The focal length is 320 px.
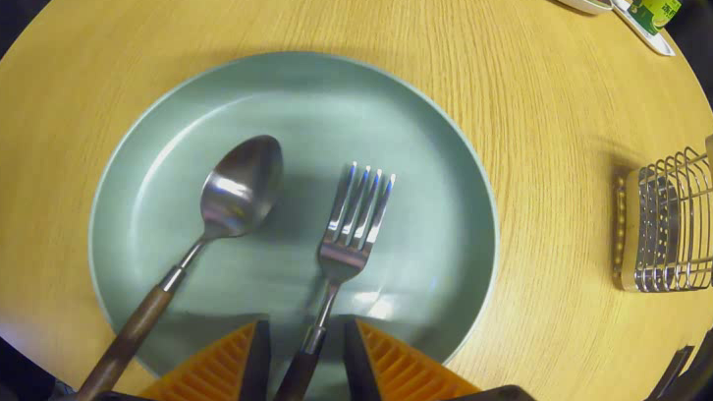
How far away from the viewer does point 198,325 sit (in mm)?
143

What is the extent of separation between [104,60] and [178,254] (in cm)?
21.5

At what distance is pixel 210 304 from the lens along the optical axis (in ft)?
0.486

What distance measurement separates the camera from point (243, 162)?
14.8cm

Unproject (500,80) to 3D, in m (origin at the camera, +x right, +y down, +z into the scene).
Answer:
(0.106, -0.097, 0.200)

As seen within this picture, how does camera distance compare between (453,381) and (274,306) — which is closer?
(453,381)

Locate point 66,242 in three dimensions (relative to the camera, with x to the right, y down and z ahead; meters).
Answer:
(-0.195, 0.033, 0.151)

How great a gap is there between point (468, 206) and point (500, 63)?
0.141m

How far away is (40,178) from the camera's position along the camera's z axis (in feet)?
0.523

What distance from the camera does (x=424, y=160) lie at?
165 millimetres

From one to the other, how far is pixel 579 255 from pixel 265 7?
309 millimetres

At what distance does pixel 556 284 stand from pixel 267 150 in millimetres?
191

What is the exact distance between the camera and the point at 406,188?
167mm

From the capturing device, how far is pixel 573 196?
180mm

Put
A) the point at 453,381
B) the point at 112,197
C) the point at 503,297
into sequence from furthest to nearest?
the point at 503,297
the point at 112,197
the point at 453,381

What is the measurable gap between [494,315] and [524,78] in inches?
7.38

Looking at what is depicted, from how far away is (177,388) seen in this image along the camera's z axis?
0.242 feet

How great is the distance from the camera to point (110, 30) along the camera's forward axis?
19.9cm

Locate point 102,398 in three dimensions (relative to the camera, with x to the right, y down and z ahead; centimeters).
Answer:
(-6.7, 6.4, 5.0)

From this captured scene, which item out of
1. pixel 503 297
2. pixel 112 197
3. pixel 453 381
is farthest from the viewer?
pixel 503 297

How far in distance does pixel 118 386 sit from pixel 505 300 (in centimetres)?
25.3

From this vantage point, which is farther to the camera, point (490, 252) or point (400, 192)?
point (400, 192)

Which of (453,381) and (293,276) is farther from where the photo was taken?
(293,276)
